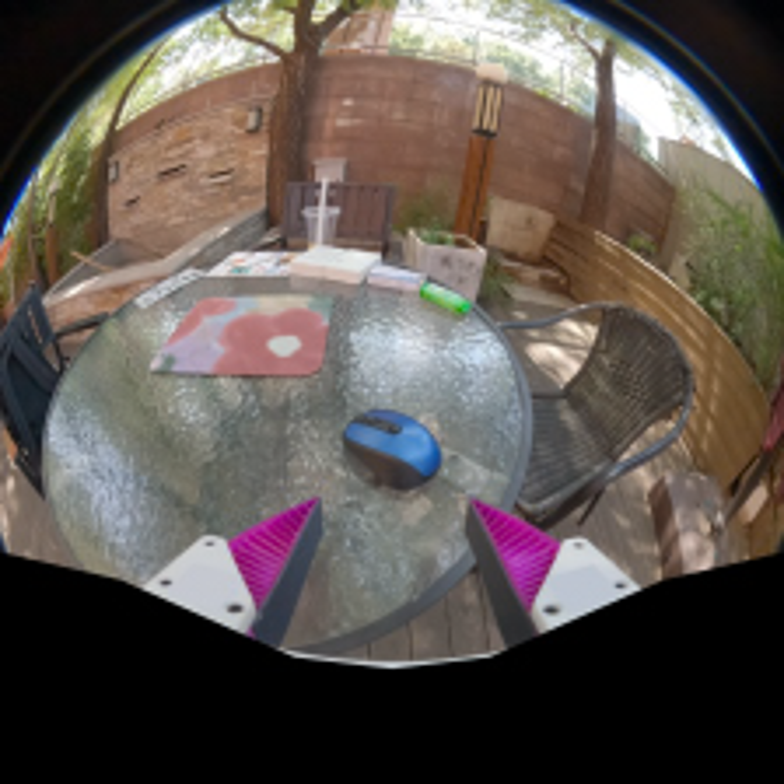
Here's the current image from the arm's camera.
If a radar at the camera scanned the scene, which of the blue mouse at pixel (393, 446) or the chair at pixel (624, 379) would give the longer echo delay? the chair
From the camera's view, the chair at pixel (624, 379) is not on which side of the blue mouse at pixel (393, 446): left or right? left
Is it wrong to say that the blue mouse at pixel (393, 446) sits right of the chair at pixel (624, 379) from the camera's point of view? yes
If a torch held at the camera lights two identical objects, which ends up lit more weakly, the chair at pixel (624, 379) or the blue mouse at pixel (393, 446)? the chair
